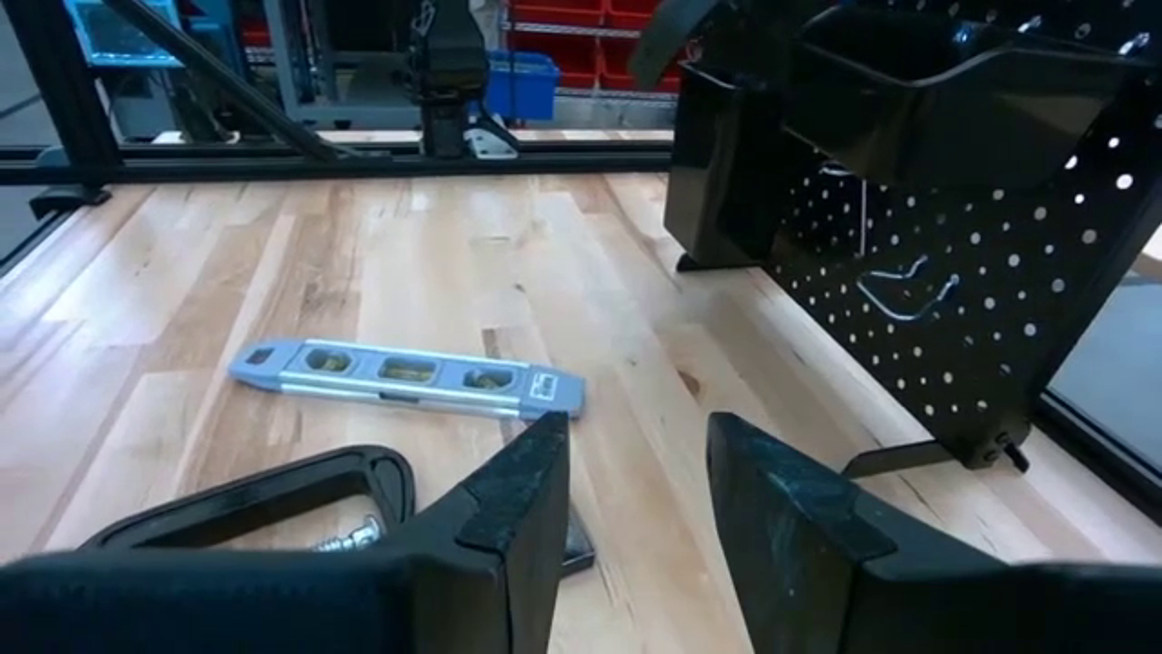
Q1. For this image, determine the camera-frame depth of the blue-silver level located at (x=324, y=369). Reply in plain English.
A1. Measured from the camera, the blue-silver level located at (x=324, y=369) is 37.7cm away.

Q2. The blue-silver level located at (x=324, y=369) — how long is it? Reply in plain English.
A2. Measured along its longest side, the blue-silver level located at (x=324, y=369) is about 22.7cm.

